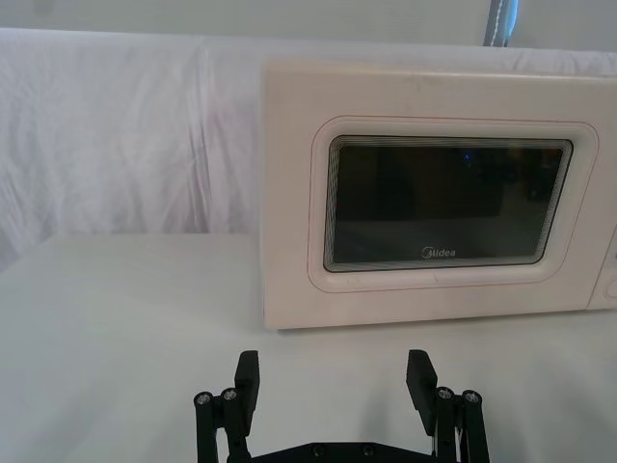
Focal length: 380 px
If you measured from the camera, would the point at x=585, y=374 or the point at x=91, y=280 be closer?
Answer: Closer: the point at x=585, y=374
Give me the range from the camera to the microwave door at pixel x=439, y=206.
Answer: It's about 34.6 cm away.
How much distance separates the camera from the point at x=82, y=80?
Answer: Close to 58.5 cm.
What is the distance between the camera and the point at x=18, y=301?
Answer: Approximately 42.4 cm.
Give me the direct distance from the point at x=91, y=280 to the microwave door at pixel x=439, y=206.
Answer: My estimate is 42.1 cm.
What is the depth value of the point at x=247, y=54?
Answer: It's about 59.4 cm away.
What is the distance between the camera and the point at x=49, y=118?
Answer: The camera is 59.8 cm from the point at x=49, y=118.
